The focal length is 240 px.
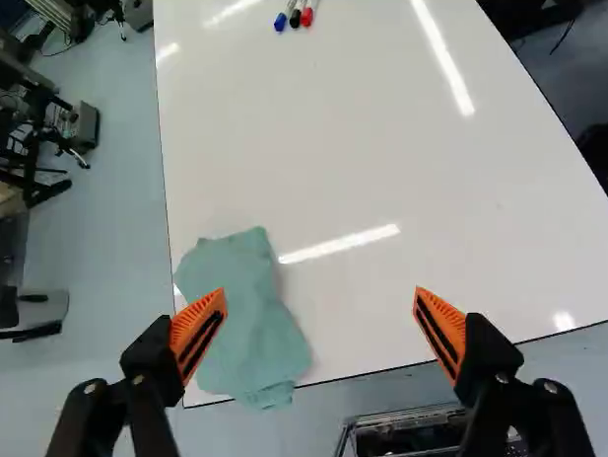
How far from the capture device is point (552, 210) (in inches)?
9.90

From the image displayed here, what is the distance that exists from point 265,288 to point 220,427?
3.942 ft

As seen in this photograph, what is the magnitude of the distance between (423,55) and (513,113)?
0.514 ft

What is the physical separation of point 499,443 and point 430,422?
0.998m

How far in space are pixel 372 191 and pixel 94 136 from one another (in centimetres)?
248.5

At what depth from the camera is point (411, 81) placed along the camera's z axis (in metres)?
0.352

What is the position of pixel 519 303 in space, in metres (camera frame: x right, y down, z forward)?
(0.237, 0.082, 0.240)

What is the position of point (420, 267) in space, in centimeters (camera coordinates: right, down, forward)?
(14.6, 4.9, 28.5)

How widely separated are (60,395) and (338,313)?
2.229 metres

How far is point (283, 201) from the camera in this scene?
1.238 feet

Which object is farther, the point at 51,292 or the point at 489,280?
the point at 51,292

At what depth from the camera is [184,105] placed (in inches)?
20.19

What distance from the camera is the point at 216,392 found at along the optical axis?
1.020 ft

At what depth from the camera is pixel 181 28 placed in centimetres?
58.3

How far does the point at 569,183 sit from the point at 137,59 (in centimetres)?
282.5

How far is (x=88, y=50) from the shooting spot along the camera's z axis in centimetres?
243.8

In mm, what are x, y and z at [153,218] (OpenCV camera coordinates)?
(-967, -60, 1571)

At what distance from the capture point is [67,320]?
1625 millimetres

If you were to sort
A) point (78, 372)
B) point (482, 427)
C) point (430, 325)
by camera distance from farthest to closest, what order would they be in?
point (78, 372)
point (430, 325)
point (482, 427)

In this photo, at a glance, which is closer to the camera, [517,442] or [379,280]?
[379,280]

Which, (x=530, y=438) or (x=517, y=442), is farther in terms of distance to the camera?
(x=517, y=442)

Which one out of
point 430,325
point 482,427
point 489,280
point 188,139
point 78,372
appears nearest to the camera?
point 482,427

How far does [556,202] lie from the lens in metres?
0.252
